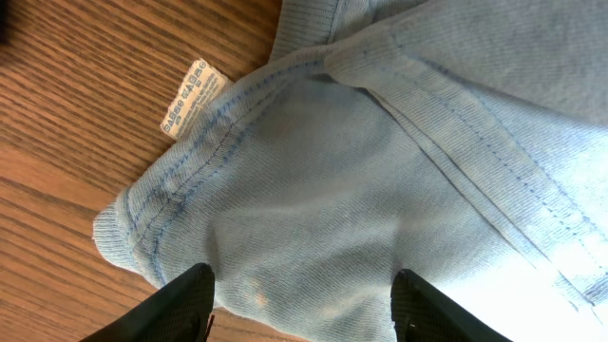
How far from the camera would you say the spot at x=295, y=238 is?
About 105 mm.
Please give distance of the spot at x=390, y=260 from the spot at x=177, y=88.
About 89 mm.
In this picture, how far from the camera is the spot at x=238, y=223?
About 106 mm.
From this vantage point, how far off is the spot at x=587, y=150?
About 88 mm.
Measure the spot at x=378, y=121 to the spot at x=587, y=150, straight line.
About 60 mm.
